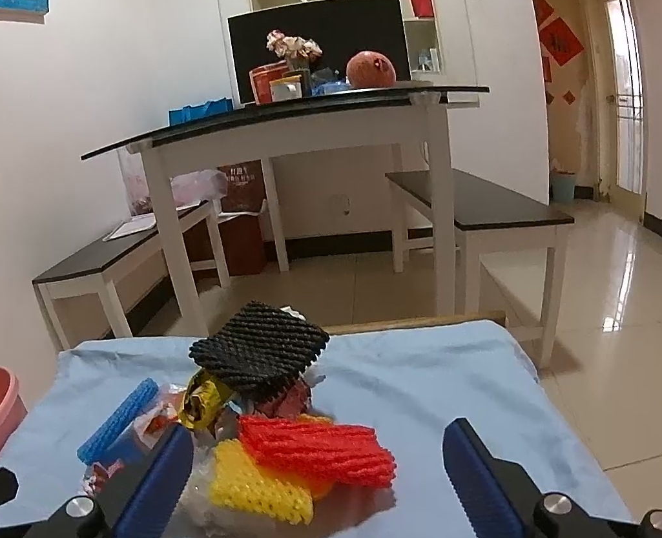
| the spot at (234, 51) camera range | 150.5 centimetres. |
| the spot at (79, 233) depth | 124.3 centimetres. |
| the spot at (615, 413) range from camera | 82.6 centimetres. |
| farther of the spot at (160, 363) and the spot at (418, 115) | The spot at (418, 115). |
